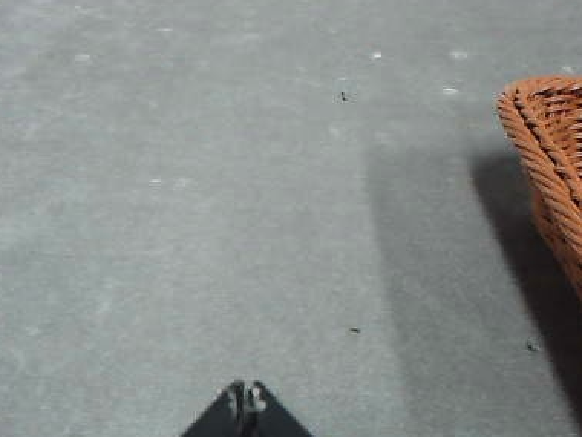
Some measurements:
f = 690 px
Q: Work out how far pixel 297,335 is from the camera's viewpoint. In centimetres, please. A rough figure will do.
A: Around 30 cm.
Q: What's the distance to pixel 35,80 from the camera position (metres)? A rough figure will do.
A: Around 0.52 m.
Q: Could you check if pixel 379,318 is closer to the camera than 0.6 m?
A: Yes.
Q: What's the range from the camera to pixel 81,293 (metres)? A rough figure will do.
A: Around 0.32 m.
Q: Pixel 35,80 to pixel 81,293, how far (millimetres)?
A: Around 263 mm.
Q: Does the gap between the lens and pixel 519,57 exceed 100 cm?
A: No.
